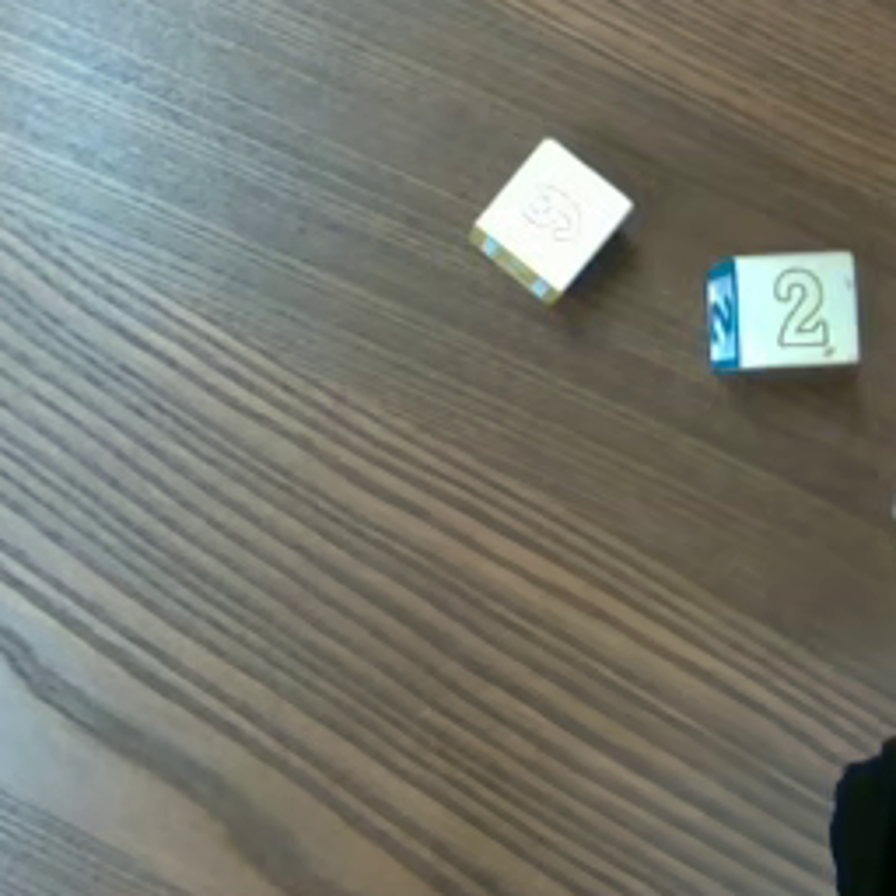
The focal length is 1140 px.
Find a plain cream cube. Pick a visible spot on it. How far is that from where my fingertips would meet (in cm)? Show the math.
Where the fingertips would meet: pixel (310, 799), depth ≈ 9.5 cm
Plain cream cube: pixel (551, 218), depth ≈ 29.6 cm
Forward = object depth − fingertip depth = 29.6 − 9.5 = 20.1 cm
Right of the fingertips ≈ 6.1 cm
Down from the fingertips ≈ -8.0 cm
Distance = √(forward² + right² + down²) = √(20.1² + 6.1² + (-8.0)²) = 22.5 cm
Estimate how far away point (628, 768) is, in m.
0.321
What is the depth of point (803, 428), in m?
0.319
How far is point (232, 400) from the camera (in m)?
0.332
